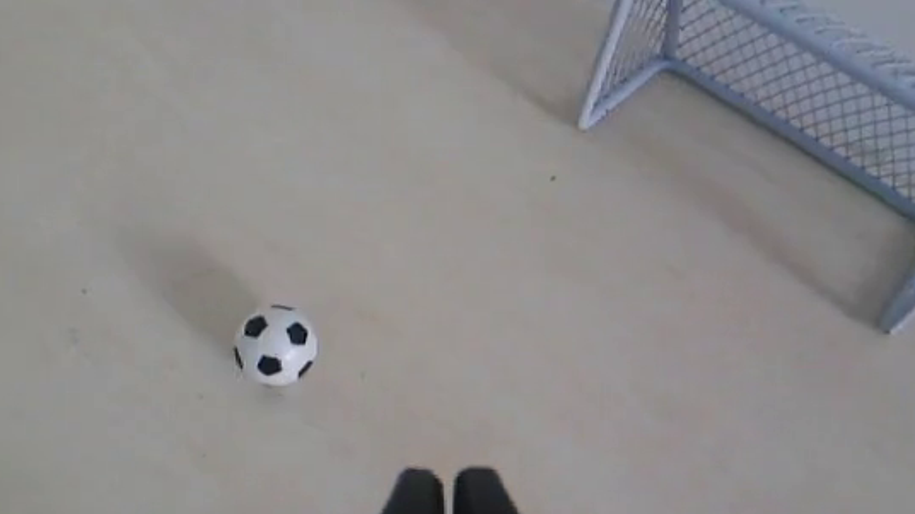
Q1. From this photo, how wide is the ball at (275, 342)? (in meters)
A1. 0.033 meters

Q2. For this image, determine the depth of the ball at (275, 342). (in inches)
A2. 13.9 inches

